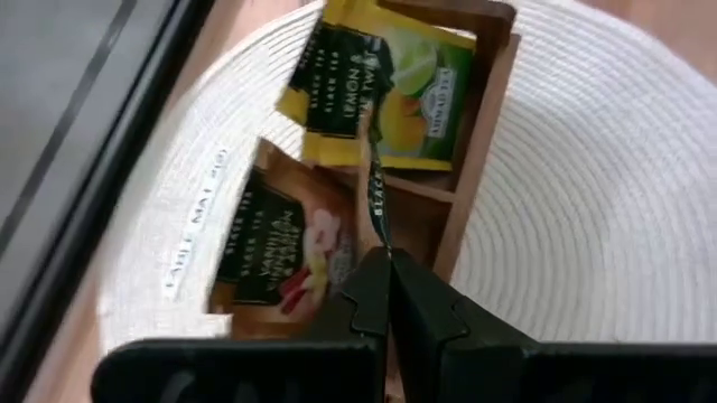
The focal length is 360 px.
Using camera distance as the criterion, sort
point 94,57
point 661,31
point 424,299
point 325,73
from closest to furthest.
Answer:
point 424,299 < point 325,73 < point 661,31 < point 94,57

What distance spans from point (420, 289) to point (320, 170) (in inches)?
3.55

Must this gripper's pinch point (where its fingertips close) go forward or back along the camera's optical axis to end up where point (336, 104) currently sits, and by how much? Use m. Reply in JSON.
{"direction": "forward", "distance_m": 0.038}

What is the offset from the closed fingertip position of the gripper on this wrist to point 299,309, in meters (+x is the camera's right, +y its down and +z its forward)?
(-0.035, 0.022, 0.034)

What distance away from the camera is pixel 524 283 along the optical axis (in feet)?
0.585

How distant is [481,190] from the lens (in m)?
0.194

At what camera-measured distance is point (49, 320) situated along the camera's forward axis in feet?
0.710

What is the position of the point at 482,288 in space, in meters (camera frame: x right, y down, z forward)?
(0.061, 0.042, 0.181)

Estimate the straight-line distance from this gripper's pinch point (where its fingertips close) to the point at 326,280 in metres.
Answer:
0.051

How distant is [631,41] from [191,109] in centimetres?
27.2

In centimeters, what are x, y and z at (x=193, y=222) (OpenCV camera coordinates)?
(-10.3, 1.0, 22.2)

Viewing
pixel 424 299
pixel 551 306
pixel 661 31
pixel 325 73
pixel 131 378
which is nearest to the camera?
pixel 131 378

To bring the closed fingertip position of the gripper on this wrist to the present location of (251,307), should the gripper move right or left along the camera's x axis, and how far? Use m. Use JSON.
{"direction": "left", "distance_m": 0.050}

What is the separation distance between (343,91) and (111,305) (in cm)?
19.3

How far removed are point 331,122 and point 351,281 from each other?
87 mm

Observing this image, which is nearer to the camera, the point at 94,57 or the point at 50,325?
the point at 50,325

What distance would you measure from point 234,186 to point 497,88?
0.516 feet

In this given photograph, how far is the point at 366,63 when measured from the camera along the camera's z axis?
148mm

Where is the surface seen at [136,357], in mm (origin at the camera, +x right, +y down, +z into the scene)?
(-21, 14, 33)

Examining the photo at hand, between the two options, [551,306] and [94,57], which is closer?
[551,306]

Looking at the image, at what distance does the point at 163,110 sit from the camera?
250mm

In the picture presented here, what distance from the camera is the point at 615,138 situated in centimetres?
18.9

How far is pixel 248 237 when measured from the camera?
0.424 ft

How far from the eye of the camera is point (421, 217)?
163 mm

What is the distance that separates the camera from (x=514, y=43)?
16.0 cm

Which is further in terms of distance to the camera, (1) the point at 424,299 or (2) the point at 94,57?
(2) the point at 94,57

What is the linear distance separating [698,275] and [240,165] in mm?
246
